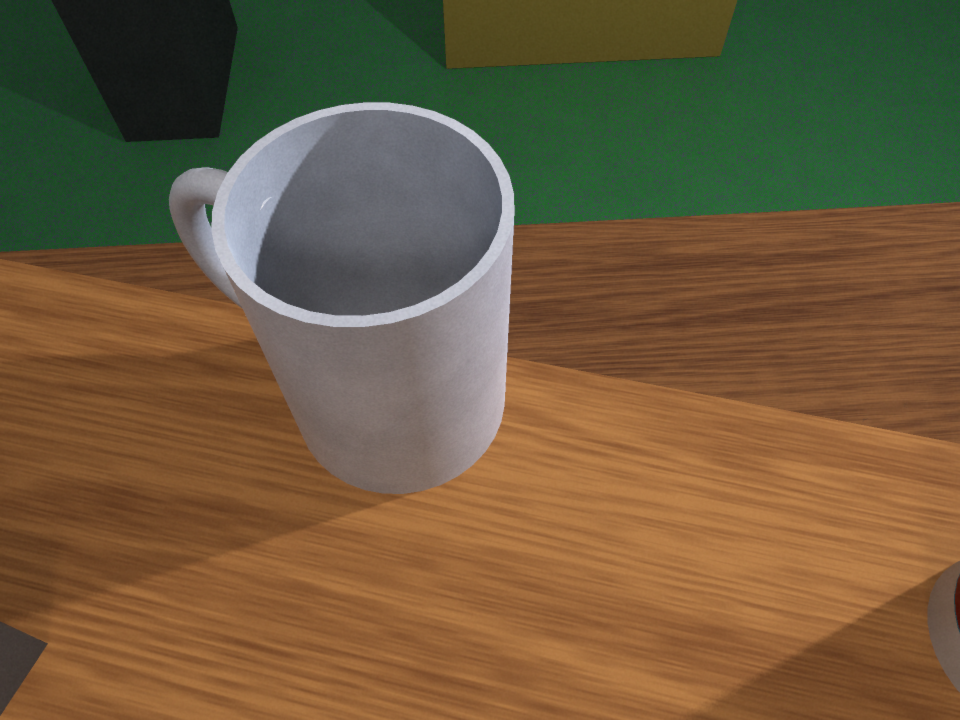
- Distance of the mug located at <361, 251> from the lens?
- 0.243 m
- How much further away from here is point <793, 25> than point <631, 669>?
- 1.413 m
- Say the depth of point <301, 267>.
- 0.231 m
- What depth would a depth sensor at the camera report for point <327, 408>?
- 0.197 m
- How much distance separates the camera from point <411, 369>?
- 0.180 m
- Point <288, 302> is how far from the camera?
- 0.231 m
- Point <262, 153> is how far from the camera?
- 0.191 m
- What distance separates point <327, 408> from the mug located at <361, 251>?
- 0.067 m
